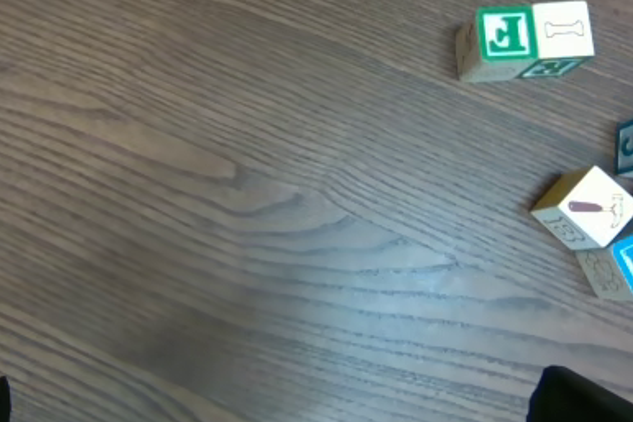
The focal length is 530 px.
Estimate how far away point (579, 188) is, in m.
0.266
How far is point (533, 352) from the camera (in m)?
0.285
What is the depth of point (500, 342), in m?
0.286
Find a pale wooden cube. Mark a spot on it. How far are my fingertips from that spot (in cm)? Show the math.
Where the fingertips would meet: at (242, 398), depth ≈ 9.5 cm
Pale wooden cube: at (586, 207), depth ≈ 26.5 cm
Forward = object depth - fingertip depth = 26.5 - 9.5 = 17.0 cm
Right of the fingertips ≈ 17.1 cm
Down from the fingertips ≈ -3.5 cm
Distance = √(forward² + right² + down²) = √(17.0² + 17.1² + (-3.5)²) = 24.4 cm
